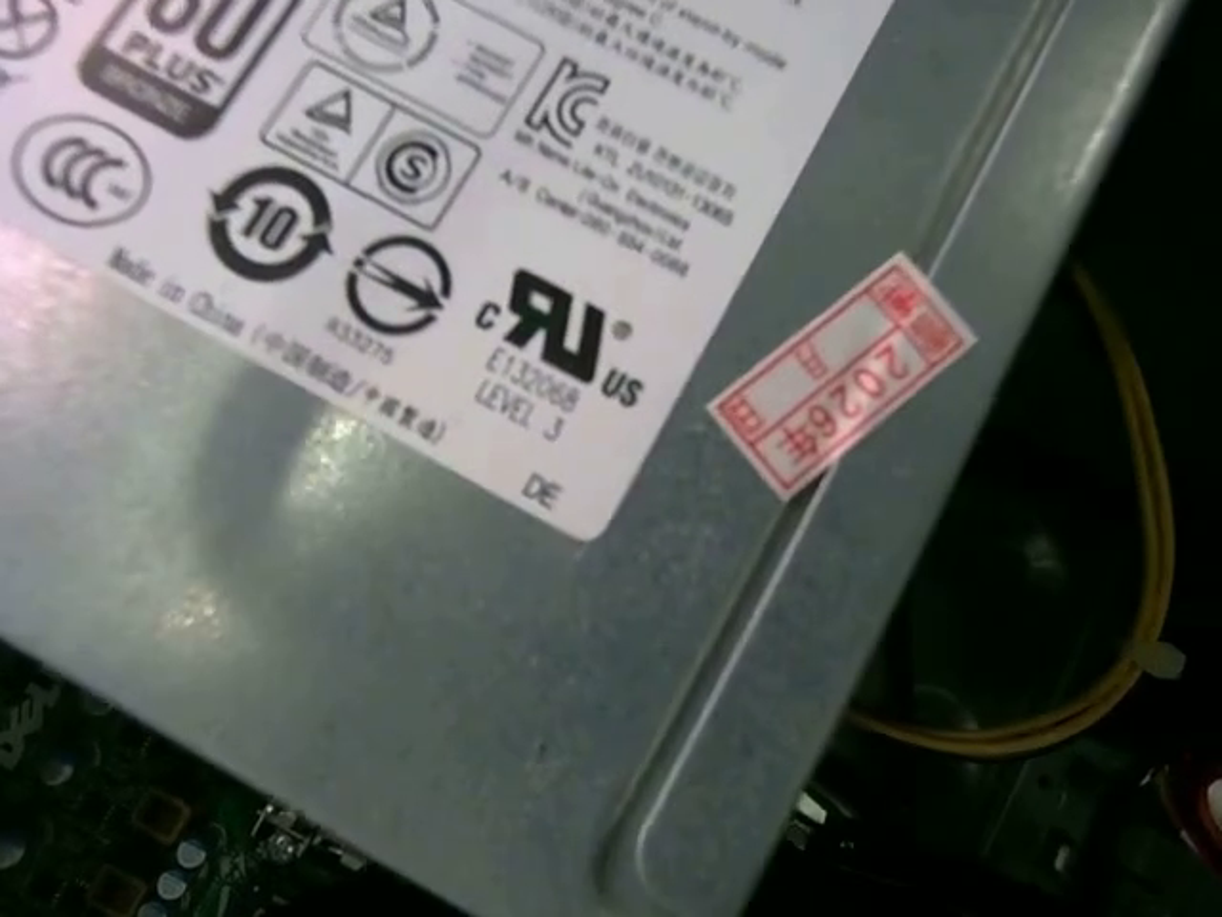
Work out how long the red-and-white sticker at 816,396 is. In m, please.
Maybe 0.015 m.
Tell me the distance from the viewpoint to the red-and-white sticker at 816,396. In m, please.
Estimated at 0.043 m.
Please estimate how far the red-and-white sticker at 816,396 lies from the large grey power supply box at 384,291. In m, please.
That's roughly 0.025 m.
